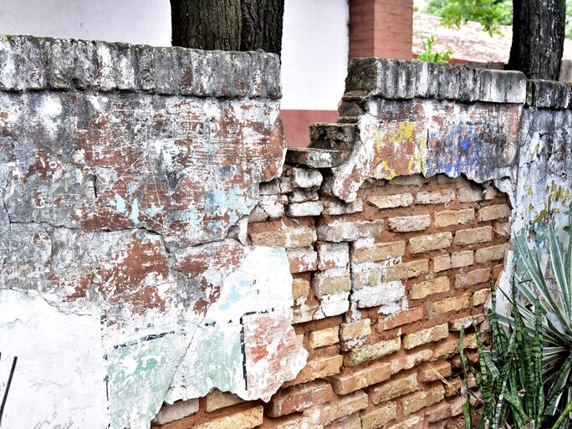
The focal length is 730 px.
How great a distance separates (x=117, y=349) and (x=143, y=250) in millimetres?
365

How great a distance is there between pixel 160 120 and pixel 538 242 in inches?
103

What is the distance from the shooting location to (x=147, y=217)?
8.70ft

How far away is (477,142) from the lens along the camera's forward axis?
383 centimetres

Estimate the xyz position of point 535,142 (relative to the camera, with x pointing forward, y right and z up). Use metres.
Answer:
(4.20, 1.45, 0.42)

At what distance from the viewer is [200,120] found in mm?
2757

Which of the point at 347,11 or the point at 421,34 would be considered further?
the point at 421,34

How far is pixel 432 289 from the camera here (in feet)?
12.3

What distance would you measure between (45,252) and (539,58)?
3719mm

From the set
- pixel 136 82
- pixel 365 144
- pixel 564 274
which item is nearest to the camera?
pixel 136 82

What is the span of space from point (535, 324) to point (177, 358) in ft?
5.53

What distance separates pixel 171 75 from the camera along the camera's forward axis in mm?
2654

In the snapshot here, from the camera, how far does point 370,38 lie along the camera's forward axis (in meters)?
7.28

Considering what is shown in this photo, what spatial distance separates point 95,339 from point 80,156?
637 mm

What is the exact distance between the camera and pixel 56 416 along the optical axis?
98.6 inches

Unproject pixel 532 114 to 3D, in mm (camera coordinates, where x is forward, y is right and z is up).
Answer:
(4149, 1408, 569)

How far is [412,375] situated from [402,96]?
140 cm

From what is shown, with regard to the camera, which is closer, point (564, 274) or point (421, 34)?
point (564, 274)

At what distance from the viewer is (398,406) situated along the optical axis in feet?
11.9

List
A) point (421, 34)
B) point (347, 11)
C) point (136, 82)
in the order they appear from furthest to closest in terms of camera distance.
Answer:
1. point (421, 34)
2. point (347, 11)
3. point (136, 82)

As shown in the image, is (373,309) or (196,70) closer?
(196,70)

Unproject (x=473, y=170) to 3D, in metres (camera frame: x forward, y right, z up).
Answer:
(3.83, 0.99, 0.23)

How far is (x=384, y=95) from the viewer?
3326 millimetres
